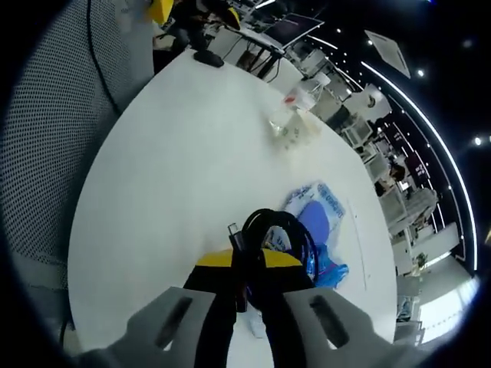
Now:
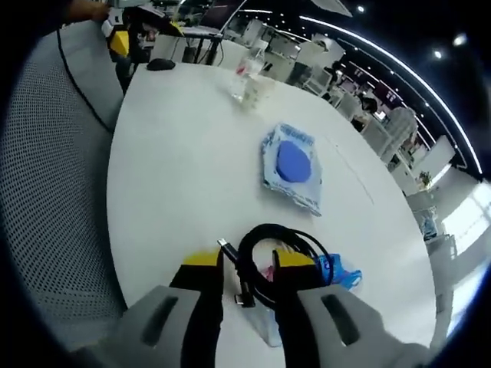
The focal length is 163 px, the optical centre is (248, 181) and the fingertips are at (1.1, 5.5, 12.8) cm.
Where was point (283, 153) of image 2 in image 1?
[307, 212]
